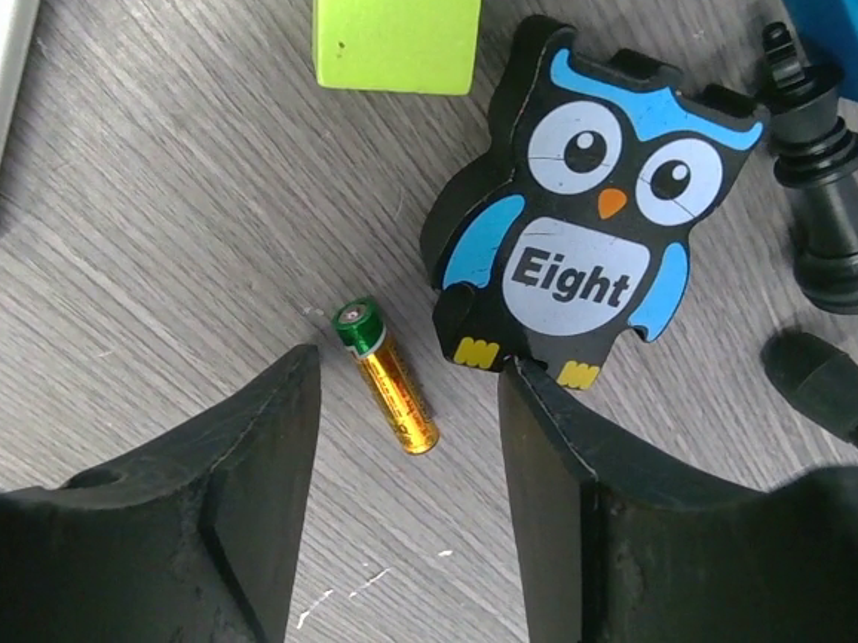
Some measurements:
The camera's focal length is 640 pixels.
The side offset from the fingertips to the owl tag seen at x=563, y=219 works out to 3 centimetres to the right.
Compared with the jaws, the battery seen at x=358, y=320 is off to the left.
